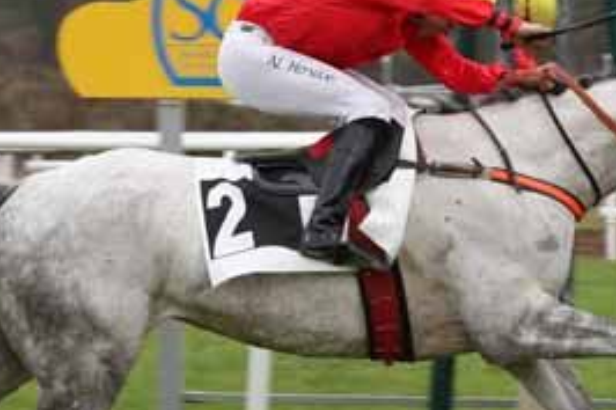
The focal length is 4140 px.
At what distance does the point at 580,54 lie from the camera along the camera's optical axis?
12.4 m

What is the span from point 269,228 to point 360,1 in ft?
2.05

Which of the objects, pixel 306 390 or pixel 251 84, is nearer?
pixel 251 84

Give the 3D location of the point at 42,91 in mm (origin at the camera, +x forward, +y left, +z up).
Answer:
(39966, 2560, 1096)

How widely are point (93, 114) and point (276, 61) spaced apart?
28423 millimetres

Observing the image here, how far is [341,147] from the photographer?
1052 centimetres

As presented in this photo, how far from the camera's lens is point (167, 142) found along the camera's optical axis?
1345cm

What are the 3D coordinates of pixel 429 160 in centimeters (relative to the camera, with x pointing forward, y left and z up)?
(1081, -32, 11)

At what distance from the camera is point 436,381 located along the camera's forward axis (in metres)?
12.3

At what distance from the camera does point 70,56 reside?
42.7 feet

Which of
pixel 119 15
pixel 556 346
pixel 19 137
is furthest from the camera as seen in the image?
pixel 19 137

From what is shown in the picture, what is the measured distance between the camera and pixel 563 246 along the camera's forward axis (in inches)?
425

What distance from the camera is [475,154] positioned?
35.8 ft

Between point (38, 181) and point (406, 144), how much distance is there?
1.01 metres

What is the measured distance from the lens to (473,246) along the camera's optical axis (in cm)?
1067

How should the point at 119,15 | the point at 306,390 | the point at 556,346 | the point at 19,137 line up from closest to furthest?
the point at 556,346, the point at 119,15, the point at 306,390, the point at 19,137

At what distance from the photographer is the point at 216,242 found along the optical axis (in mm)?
10600

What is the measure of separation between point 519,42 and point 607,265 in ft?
47.4

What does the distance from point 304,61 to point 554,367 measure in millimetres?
1059

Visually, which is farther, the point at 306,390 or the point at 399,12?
the point at 306,390

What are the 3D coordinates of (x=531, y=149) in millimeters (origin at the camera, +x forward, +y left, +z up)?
(10954, -591, 147)

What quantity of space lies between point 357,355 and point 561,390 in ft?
1.78
